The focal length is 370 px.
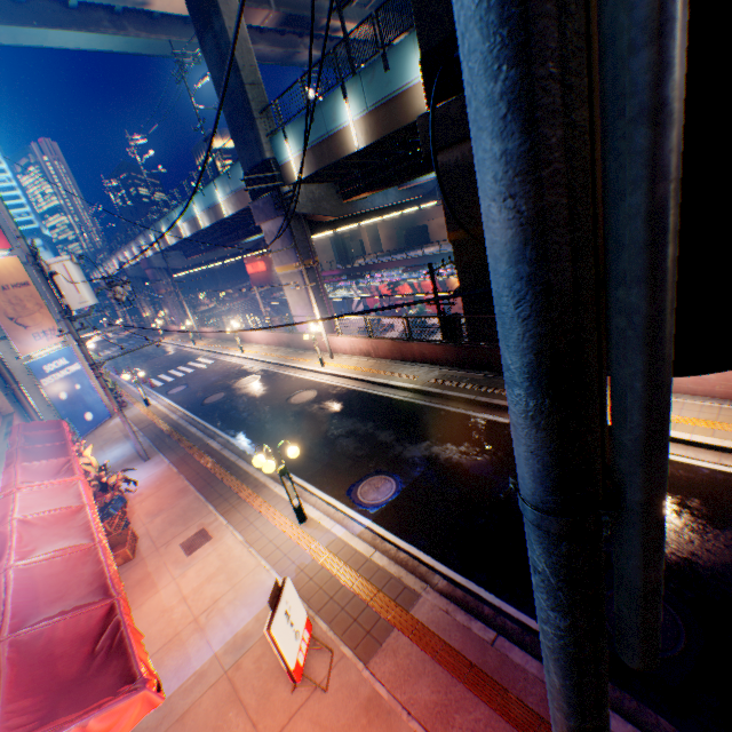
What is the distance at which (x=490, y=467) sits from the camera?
31.0 ft

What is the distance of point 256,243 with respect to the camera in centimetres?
5288

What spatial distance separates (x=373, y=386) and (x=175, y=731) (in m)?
11.8

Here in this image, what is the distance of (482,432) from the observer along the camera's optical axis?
1087 centimetres

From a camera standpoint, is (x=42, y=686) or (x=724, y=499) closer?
(x=42, y=686)

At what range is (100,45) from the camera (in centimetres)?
2697

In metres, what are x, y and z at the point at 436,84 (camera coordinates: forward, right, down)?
(1.41, 0.27, -1.09)

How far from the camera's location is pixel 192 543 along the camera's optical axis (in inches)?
369

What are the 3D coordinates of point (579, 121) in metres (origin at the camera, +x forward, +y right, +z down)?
(0.64, 0.37, -0.42)

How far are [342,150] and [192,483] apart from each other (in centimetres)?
1565

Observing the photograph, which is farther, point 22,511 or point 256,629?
point 256,629

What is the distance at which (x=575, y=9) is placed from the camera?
0.58 metres

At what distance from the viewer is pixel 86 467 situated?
1130 centimetres

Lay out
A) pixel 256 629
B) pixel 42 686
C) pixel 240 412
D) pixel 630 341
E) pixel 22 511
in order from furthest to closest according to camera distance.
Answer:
pixel 240 412, pixel 256 629, pixel 22 511, pixel 42 686, pixel 630 341

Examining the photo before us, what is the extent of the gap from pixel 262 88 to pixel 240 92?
1.24 metres

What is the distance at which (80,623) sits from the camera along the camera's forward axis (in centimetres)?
352

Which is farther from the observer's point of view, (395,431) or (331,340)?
(331,340)

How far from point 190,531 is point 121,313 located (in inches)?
3109

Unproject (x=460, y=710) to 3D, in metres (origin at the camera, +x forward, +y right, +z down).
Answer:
(4.96, 1.28, 4.67)

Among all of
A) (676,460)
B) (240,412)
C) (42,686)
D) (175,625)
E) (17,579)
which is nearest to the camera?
(42,686)

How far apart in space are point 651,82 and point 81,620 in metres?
5.27

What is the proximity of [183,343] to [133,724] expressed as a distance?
3802cm

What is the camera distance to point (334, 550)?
8.00m
